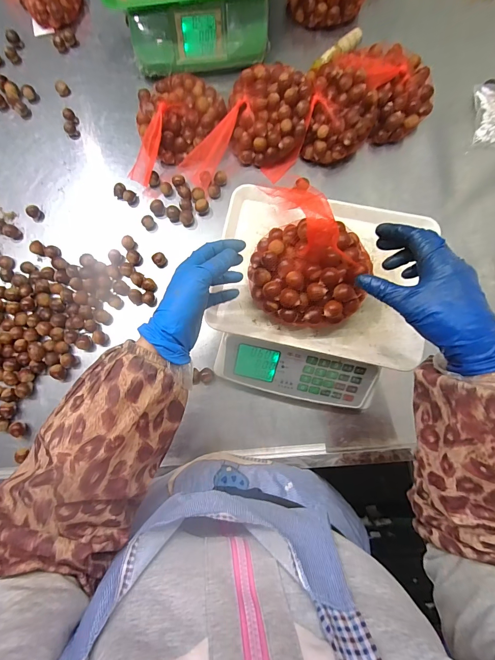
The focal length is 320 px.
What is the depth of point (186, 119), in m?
0.508
